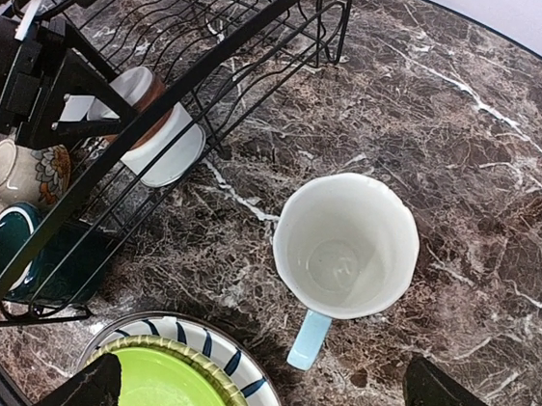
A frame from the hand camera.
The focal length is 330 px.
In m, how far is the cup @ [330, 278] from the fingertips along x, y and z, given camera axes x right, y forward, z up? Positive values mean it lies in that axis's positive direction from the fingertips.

(0.057, 0.177, -0.004)

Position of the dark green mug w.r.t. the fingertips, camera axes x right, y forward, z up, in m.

(-0.197, 0.124, 0.045)

